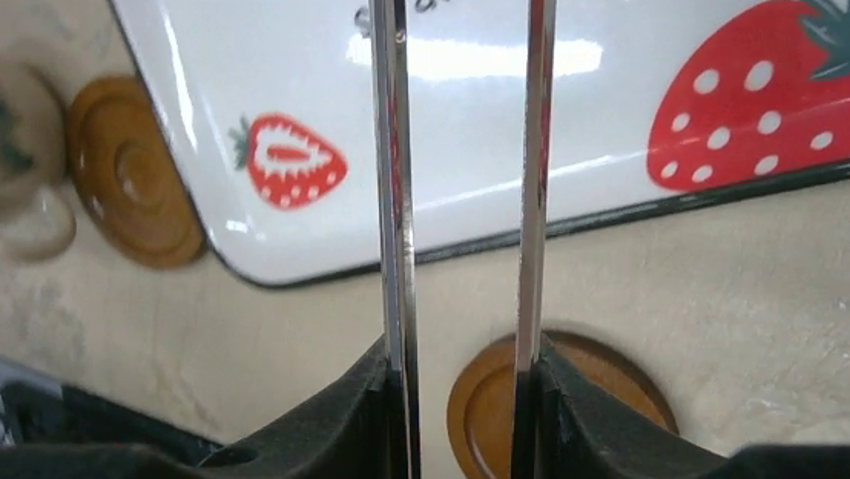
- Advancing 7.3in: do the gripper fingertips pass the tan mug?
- Yes.
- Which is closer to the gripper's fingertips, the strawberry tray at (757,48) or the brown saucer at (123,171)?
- The strawberry tray.
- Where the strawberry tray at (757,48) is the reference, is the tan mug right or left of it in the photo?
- Left.
